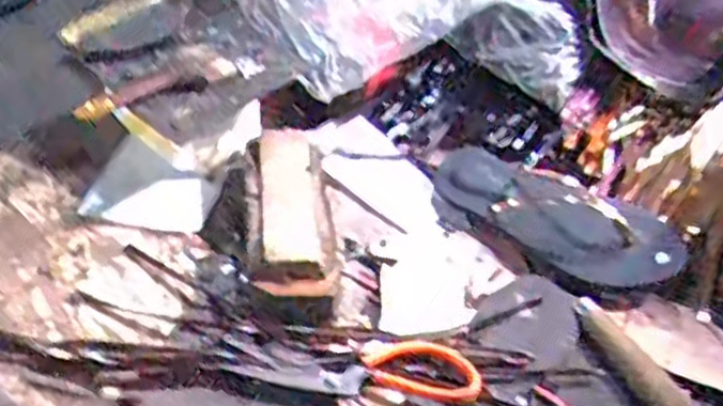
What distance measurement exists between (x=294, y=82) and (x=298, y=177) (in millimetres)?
124

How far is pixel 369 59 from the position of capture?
91.6 centimetres

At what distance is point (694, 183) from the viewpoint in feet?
2.83

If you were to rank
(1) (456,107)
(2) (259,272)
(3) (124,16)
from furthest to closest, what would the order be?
(1) (456,107)
(3) (124,16)
(2) (259,272)

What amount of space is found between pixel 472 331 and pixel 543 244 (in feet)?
0.41

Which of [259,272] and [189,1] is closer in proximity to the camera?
[259,272]

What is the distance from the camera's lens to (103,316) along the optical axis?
0.72m

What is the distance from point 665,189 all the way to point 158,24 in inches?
21.94

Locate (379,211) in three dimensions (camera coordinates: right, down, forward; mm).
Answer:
(18, 9, 884)

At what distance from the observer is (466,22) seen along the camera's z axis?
0.93m

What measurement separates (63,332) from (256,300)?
0.569ft

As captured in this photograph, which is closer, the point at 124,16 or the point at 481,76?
the point at 124,16

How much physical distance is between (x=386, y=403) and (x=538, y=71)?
45.2 centimetres

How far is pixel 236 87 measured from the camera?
83.9 cm

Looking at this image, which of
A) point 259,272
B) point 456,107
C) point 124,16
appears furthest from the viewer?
point 456,107

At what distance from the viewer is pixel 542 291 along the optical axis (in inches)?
31.02

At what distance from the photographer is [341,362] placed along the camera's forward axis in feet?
2.26

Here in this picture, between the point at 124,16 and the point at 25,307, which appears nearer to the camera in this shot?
the point at 25,307

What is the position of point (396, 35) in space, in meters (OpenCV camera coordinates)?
(0.036, -0.181, 0.911)

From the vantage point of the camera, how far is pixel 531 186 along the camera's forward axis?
843 millimetres

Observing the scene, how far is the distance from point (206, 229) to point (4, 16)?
16.89 inches

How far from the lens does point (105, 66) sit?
85.5cm

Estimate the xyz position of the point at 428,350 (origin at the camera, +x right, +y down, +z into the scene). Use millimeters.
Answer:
(57, 128, 711)
